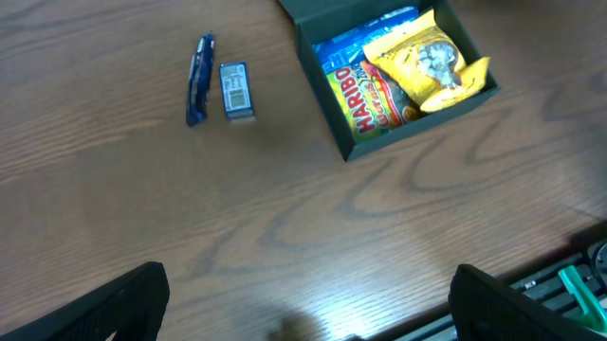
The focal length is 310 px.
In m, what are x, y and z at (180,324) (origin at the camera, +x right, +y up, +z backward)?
(-0.160, -0.197, -0.392)

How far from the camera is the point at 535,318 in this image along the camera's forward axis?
0.061 metres

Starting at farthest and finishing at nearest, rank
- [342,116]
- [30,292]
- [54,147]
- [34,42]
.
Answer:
[34,42], [54,147], [30,292], [342,116]

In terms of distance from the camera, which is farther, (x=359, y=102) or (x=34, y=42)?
(x=34, y=42)

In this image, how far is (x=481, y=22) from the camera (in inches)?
18.98

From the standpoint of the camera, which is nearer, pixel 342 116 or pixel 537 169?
pixel 342 116

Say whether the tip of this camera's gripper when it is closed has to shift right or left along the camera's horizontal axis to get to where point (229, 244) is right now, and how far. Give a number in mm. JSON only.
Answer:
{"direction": "left", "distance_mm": 100}

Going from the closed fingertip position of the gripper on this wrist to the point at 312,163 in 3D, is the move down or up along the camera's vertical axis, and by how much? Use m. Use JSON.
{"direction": "up", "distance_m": 0.044}

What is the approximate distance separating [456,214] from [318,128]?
0.226 m

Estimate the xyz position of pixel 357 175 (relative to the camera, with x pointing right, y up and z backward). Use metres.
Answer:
(0.072, -0.007, -0.432)

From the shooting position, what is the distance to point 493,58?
0.469m

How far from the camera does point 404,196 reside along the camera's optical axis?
1.396 feet

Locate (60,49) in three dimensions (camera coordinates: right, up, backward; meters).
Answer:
(-0.384, 0.190, -0.477)

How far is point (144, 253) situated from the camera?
0.411 metres

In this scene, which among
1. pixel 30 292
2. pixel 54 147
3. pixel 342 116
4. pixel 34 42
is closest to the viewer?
pixel 342 116

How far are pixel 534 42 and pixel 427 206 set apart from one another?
1.044 feet

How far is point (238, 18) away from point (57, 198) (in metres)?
0.375

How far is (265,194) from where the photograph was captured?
1.401 feet

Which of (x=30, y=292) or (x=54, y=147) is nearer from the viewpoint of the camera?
(x=30, y=292)

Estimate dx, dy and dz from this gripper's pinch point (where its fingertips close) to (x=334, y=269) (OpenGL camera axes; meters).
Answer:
(0.039, -0.096, -0.310)

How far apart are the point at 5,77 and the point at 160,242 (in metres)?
0.360

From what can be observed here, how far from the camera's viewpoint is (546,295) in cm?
38.0

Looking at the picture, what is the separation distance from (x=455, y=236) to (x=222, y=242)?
315 mm

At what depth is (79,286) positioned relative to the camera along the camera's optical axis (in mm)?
403

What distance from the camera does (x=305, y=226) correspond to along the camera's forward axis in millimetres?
418

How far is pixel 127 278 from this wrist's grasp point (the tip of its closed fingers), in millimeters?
48

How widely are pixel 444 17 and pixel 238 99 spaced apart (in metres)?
0.305
